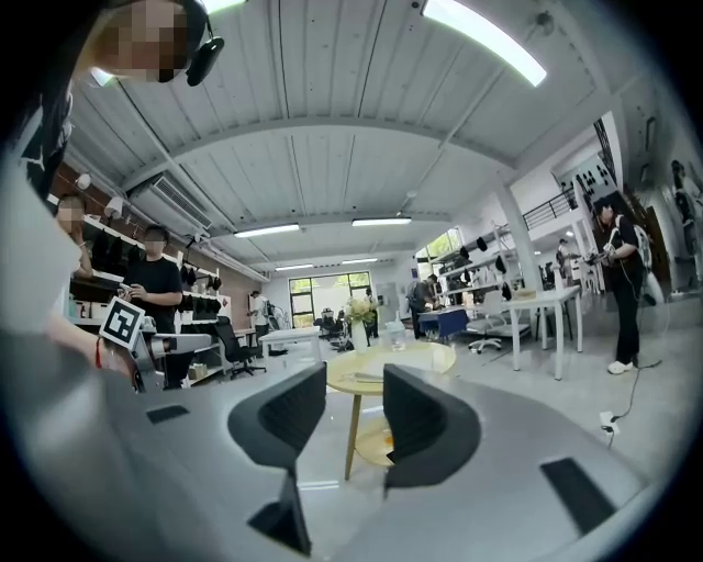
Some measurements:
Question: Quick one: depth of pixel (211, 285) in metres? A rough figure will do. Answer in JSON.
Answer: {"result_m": 2.5}

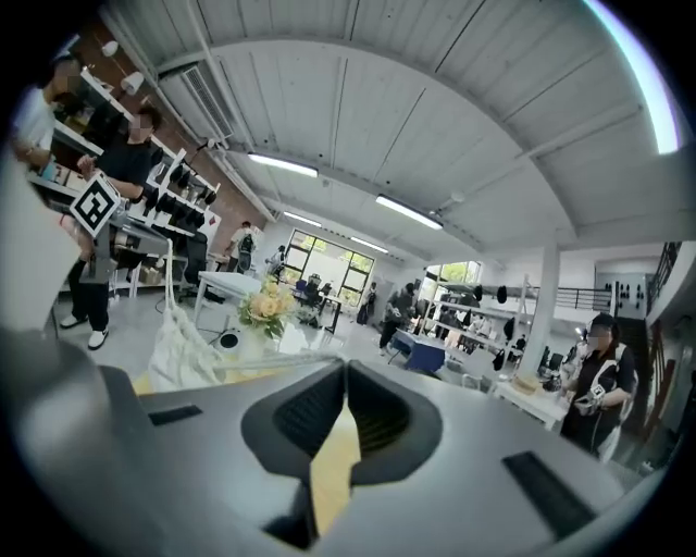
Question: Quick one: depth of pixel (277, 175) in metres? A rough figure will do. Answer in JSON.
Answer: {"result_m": 3.2}

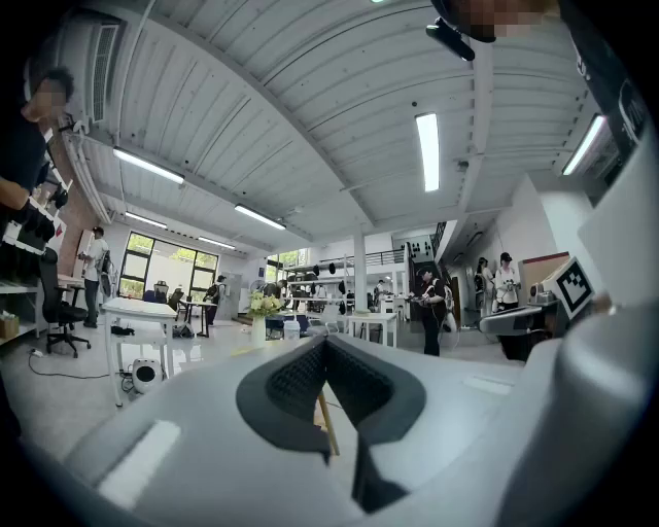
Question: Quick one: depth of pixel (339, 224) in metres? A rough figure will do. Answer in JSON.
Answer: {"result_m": 4.1}

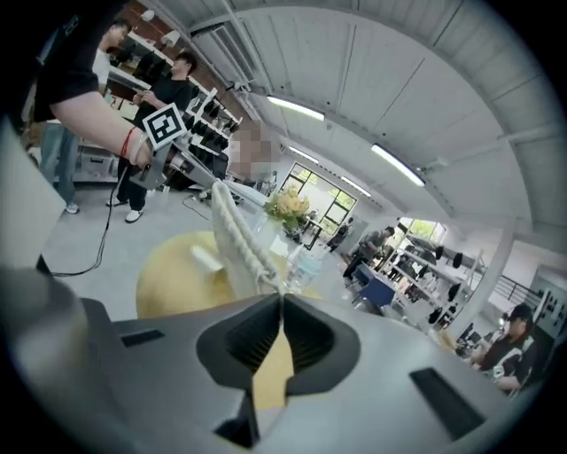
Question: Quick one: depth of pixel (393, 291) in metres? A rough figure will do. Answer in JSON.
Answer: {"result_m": 1.9}

